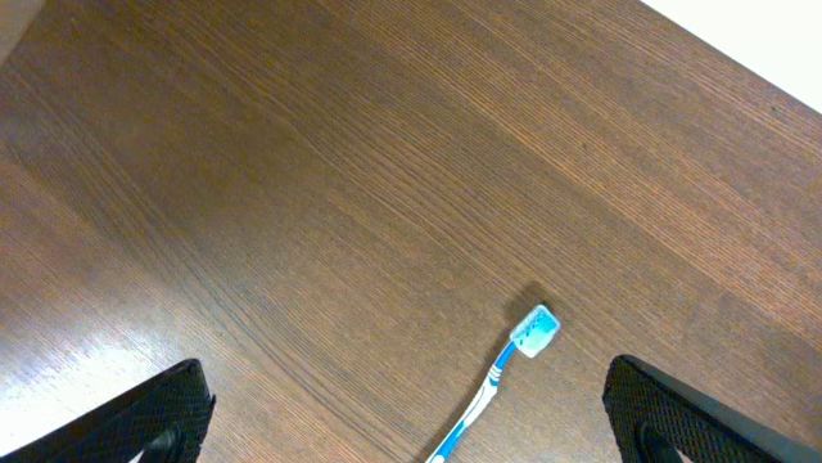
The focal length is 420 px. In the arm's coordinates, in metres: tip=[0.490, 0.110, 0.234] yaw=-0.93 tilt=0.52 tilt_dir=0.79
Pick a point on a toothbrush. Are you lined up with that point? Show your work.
Toothbrush: at (532, 335)
Going straight down, the gripper lands at: (435, 292)
Offset right in the image: about 0.074 m
Offset up in the image: about -0.031 m
Image right, in the arm's axes = (cos(yaw), sin(yaw)) = (cos(-0.93), sin(-0.93)) = (0.598, -0.802)
Image up, in the arm's axes = (-sin(yaw), cos(yaw)) = (0.802, 0.598)
Move = offset right * image right + offset up * image up = 0.074 * (0.598, -0.802) + (-0.031) * (0.802, 0.598) = (0.019, -0.078) m
New position = tip + move = (0.490, 0.110) + (0.019, -0.078) = (0.509, 0.032) m
Length of the move = sqrt(0.019^2 + (-0.078)^2) = 0.080 m
Lined up (within 0.02 m)? 0.080 >= 0.02, so no
